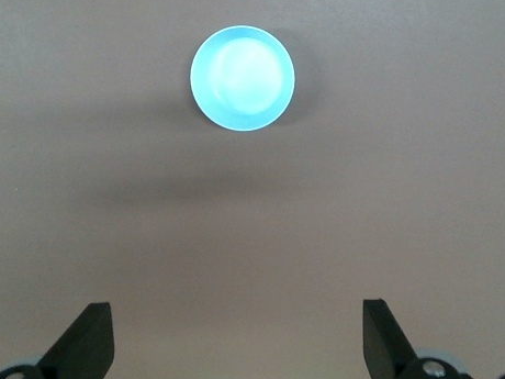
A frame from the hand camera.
Q1. The blue bowl at (242, 78) is how far from the camera?
a: 52.7 centimeters b: 79.0 centimeters
A1. a

Q2. Does the width of the blue bowl at (242, 78) exceed 17 centimeters?
a: Yes b: No
A2. b

